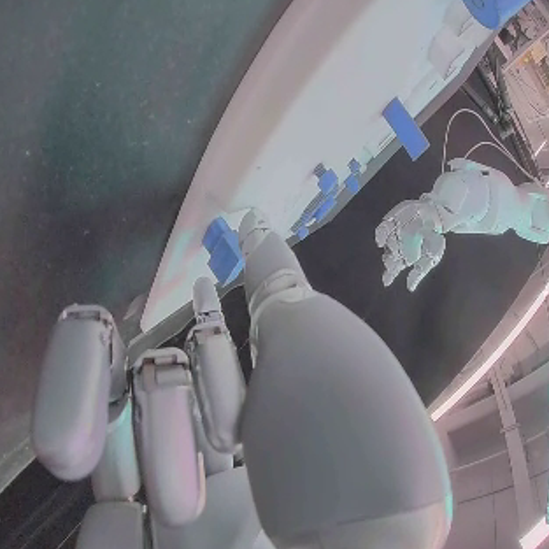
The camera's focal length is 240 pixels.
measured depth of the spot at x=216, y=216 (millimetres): 126
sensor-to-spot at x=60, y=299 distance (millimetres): 71
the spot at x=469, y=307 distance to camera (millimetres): 1041
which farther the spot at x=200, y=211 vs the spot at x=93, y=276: spot at x=200, y=211
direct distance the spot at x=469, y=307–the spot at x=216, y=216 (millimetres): 1438
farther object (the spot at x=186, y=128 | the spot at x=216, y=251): spot at x=216, y=251
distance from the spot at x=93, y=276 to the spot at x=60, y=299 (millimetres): 16
